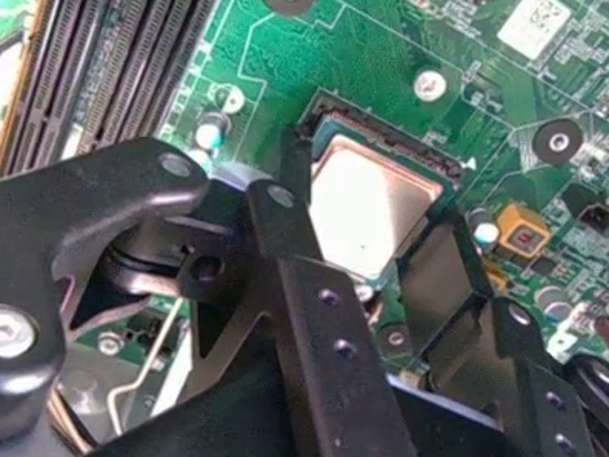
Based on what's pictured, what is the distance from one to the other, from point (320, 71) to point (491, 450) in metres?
0.09

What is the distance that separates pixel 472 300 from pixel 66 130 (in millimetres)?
103

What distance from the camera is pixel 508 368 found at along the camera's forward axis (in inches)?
4.05

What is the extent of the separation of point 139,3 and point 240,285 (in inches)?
2.64

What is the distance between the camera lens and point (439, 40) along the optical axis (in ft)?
0.46

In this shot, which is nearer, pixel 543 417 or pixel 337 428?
pixel 337 428

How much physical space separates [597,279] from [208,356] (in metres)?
0.12

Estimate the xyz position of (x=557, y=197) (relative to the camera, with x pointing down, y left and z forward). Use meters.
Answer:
(-0.008, -0.068, 0.160)

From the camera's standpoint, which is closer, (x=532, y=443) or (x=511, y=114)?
(x=532, y=443)

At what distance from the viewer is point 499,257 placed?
0.17 metres

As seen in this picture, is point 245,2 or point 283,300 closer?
point 283,300

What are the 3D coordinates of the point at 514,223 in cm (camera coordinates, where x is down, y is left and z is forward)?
(-0.1, -5.5, 15.7)

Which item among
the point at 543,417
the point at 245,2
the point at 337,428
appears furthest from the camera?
the point at 245,2

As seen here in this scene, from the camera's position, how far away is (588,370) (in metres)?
0.12

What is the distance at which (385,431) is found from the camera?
0.07 metres

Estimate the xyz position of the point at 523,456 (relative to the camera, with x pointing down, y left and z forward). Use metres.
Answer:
(0.031, -0.030, 0.082)

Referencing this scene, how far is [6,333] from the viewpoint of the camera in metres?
0.07

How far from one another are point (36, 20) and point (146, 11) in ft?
0.08

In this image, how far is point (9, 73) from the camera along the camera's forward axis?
12.6 centimetres

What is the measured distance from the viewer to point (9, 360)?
0.207 feet

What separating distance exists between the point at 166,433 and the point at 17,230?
34 mm

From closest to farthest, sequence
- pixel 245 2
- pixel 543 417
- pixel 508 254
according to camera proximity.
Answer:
1. pixel 543 417
2. pixel 245 2
3. pixel 508 254

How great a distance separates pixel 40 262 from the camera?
76 millimetres
